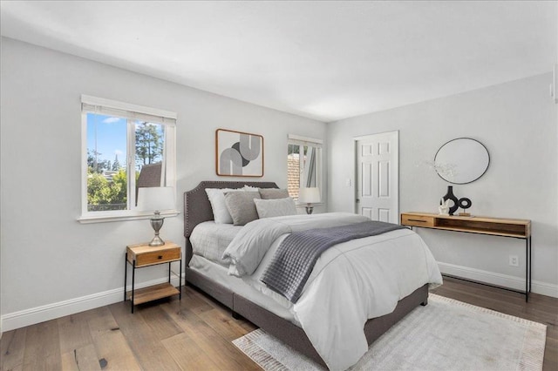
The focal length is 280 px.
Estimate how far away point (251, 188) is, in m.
3.73
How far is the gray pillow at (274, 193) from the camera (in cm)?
369.8
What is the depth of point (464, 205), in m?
3.53
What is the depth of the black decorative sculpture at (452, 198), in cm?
359.8
